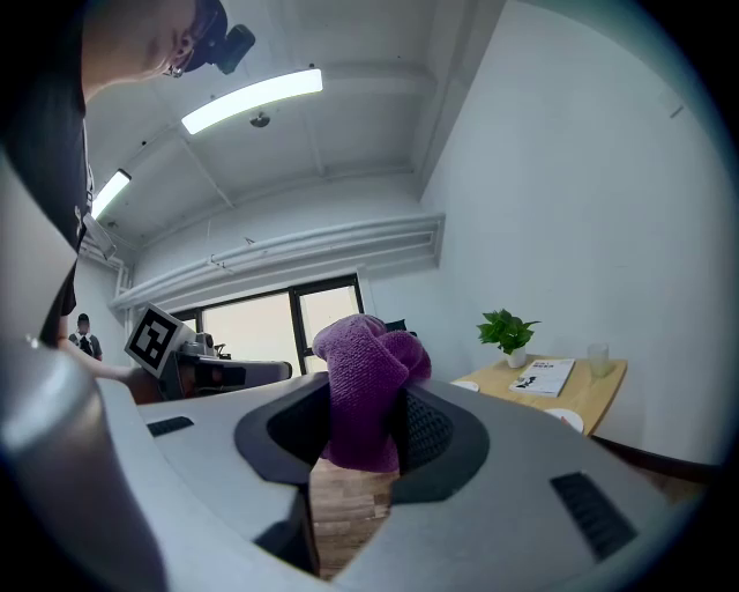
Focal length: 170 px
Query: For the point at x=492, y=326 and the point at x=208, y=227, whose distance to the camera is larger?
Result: Farther: the point at x=208, y=227
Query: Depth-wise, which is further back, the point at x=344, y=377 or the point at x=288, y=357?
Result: The point at x=288, y=357, it's more distant.
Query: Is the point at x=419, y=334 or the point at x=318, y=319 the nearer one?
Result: The point at x=419, y=334 is in front.
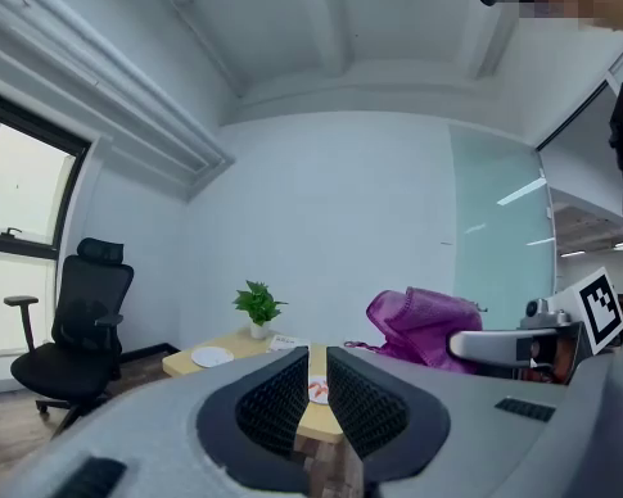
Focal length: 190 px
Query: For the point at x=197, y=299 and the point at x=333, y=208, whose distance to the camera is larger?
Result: Farther: the point at x=197, y=299
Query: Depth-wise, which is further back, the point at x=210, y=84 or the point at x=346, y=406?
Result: The point at x=210, y=84, it's more distant.
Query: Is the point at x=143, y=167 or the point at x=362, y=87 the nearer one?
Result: The point at x=143, y=167 is in front.
